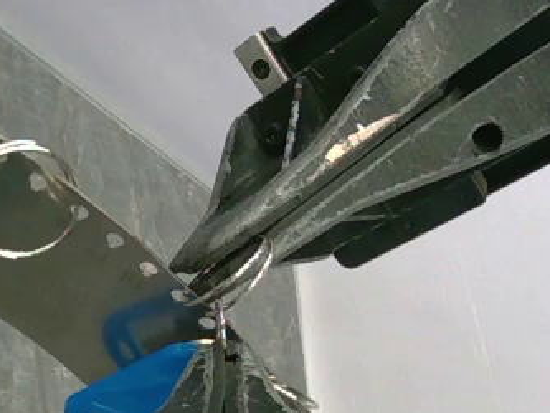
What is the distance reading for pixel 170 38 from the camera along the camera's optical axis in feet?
2.852

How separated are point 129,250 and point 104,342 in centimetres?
2.5

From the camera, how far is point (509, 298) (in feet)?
2.912

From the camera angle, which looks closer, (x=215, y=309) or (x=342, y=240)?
(x=215, y=309)

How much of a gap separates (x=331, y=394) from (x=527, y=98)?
0.835 m

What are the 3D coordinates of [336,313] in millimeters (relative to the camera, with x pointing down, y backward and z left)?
(155, -1029, -87)

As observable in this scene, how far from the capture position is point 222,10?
84.6 centimetres

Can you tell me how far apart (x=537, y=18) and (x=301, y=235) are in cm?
7.7

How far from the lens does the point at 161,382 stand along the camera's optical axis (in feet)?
0.501

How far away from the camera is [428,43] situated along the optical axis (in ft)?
0.577

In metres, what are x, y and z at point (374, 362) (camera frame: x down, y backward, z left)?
(0.210, -0.952, -0.132)

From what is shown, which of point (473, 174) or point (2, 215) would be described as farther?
point (473, 174)

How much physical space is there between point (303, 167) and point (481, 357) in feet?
2.513

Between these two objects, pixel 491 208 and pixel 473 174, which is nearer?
pixel 473 174

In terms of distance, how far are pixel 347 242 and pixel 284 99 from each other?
1.88 inches

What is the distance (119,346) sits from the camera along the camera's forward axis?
0.529ft

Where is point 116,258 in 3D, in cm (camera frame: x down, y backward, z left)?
(1.1, -15.4, 3.5)

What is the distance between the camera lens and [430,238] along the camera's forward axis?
3.285ft

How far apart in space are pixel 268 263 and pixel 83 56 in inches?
30.72

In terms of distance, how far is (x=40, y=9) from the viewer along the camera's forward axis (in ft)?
2.710

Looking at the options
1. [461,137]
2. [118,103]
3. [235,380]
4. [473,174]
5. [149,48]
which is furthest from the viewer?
[118,103]

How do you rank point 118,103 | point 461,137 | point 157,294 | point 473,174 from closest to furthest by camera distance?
point 157,294 → point 461,137 → point 473,174 → point 118,103

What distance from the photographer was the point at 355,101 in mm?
173
